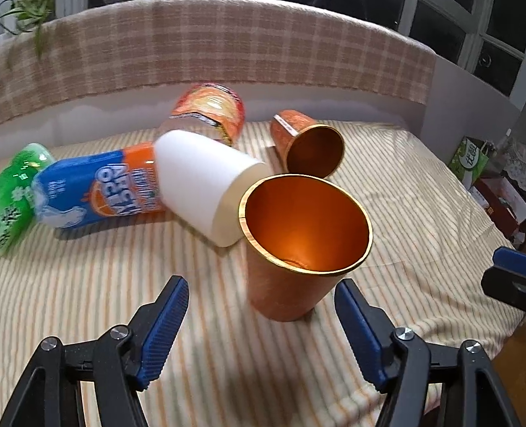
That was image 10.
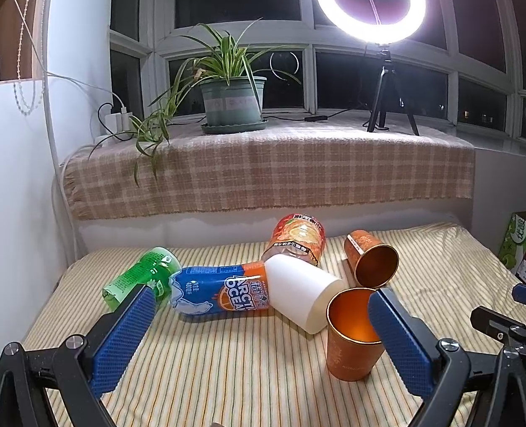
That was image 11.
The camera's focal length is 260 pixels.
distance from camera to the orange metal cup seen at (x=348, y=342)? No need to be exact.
18cm
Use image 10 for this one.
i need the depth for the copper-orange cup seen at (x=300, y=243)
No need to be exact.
18cm
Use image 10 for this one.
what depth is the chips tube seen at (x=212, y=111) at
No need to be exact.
23cm
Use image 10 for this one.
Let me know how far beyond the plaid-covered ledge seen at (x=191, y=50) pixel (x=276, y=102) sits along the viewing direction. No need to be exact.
10cm
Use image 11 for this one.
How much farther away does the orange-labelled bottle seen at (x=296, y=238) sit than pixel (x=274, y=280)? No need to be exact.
5cm
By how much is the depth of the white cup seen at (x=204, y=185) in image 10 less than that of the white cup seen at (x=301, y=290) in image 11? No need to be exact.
10cm
